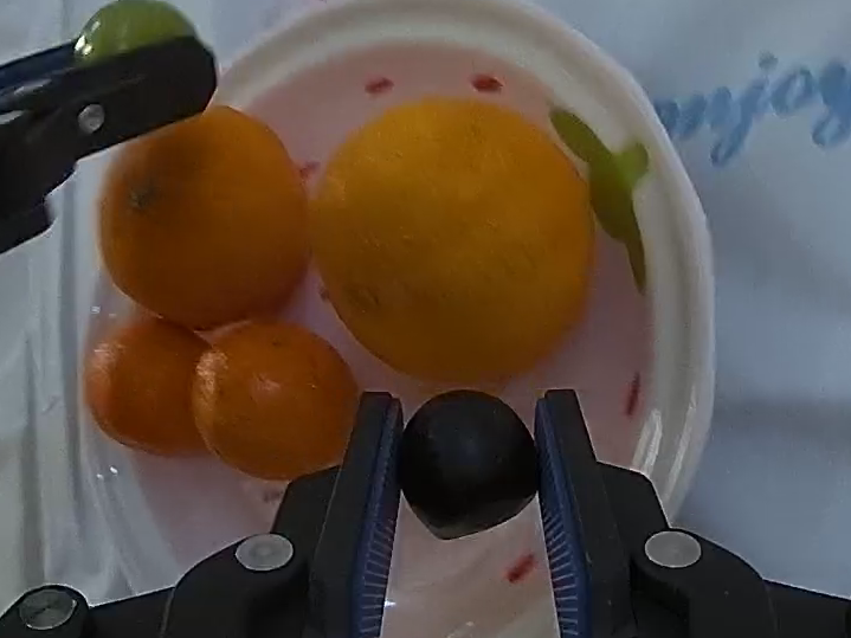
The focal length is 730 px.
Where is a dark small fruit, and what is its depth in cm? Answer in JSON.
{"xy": [468, 455], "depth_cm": 10.8}
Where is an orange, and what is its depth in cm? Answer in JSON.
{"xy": [204, 204], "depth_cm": 18.0}
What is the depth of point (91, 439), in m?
0.207
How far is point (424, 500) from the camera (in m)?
0.109
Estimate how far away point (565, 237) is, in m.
0.143
